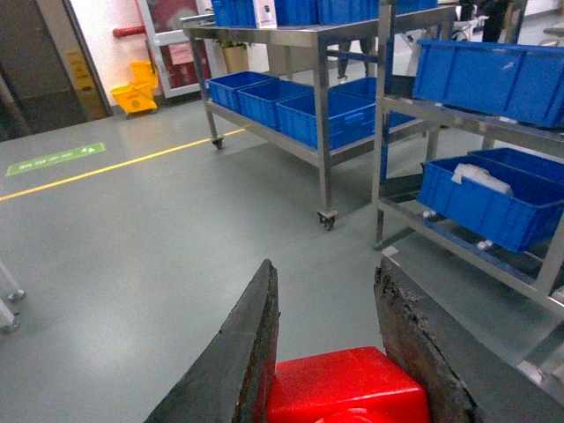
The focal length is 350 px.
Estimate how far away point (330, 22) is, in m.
1.657
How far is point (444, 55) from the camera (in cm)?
107.0
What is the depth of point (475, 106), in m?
1.026
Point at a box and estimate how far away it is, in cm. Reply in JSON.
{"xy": [512, 81], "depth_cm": 92.0}
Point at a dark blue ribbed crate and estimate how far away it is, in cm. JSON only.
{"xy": [517, 220], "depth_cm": 109.7}
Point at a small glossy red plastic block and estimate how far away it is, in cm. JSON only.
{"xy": [355, 385], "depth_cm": 7.5}
